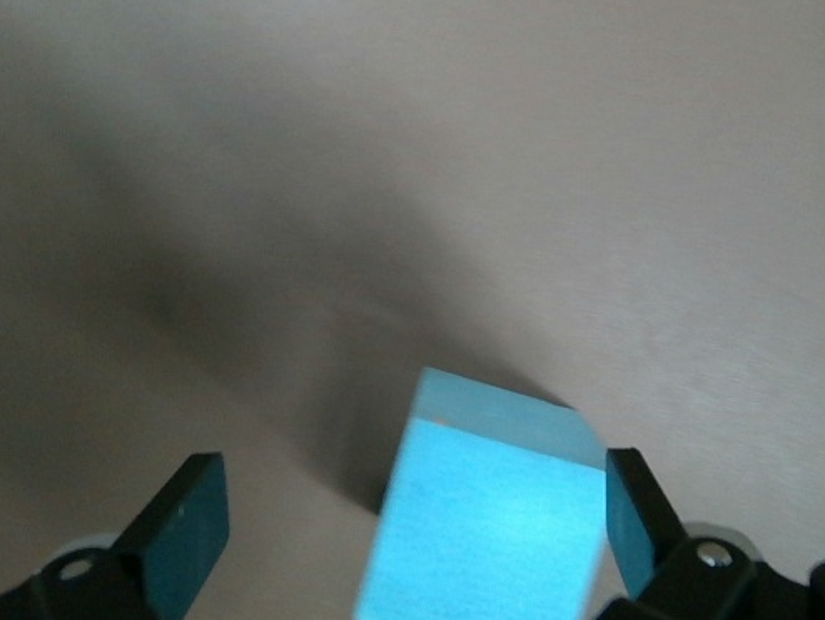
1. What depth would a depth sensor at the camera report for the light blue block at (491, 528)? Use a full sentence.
The light blue block at (491, 528) is at a depth of 17.5 centimeters.
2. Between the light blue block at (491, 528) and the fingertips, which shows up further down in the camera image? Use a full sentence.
The light blue block at (491, 528) is further down in the camera image.
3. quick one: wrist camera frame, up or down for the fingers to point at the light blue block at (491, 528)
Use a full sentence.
Going by the hand-eye camera, the hand must shift toward the light blue block at (491, 528) down.
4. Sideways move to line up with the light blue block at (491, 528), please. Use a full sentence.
In the left-right direction, the light blue block at (491, 528) is displaced from the claw by 1.9 centimeters to the right.
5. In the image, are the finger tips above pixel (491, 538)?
Yes.
